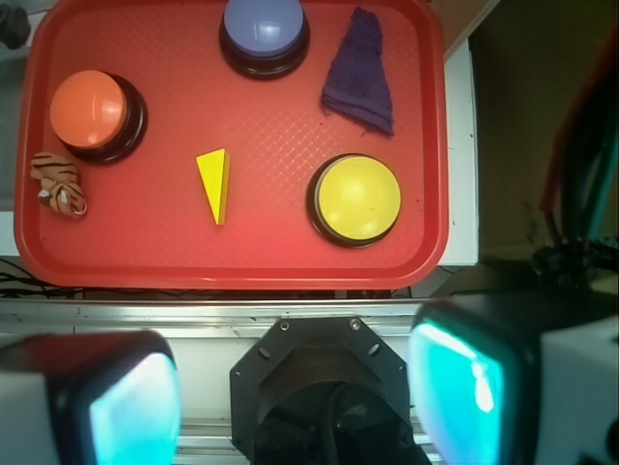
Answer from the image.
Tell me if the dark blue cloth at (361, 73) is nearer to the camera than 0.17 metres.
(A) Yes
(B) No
B
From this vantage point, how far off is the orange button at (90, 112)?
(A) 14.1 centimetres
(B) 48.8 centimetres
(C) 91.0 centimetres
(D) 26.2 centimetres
D
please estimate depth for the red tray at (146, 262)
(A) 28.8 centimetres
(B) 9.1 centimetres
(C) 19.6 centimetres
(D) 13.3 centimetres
A
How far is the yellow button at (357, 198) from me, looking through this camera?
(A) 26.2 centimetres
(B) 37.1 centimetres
A
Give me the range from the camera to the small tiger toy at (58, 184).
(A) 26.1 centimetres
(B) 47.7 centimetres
A
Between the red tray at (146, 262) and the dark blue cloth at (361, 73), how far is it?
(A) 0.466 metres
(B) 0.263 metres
B
